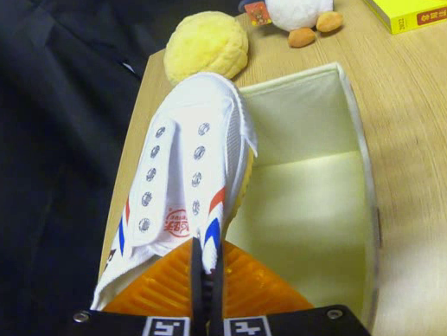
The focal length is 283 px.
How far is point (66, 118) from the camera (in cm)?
87.7
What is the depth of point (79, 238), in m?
0.746
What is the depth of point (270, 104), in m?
0.257
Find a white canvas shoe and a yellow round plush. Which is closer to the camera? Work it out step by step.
White canvas shoe: pixel (188, 167), depth ≈ 16.2 cm
Yellow round plush: pixel (206, 47), depth ≈ 44.3 cm
Depths: 16.2 < 44.3
Closer to the camera: white canvas shoe
